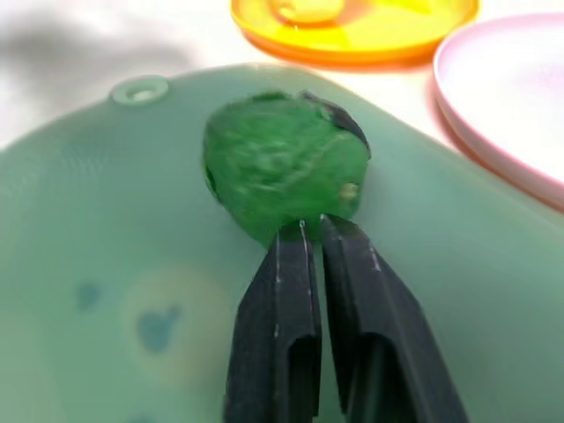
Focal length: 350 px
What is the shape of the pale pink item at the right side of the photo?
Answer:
It appears to be round, with a curved rim.
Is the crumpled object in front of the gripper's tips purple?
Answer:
No, it is green.
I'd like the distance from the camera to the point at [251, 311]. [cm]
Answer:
6.5
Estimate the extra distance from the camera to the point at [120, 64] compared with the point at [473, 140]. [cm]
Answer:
10.6
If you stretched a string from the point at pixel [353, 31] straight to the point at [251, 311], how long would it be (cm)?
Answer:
27.1
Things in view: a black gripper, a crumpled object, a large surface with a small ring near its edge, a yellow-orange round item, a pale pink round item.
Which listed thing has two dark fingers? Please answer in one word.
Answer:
Gripper
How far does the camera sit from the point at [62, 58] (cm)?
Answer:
28.4
